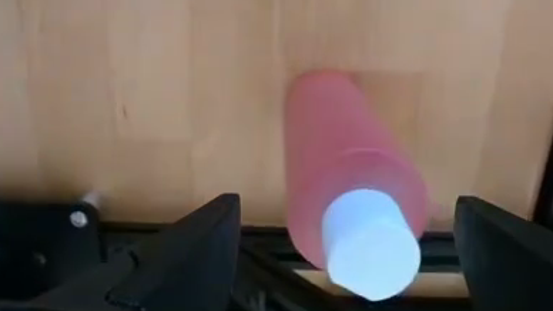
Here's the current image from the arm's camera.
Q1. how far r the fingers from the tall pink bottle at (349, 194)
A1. 37 millimeters

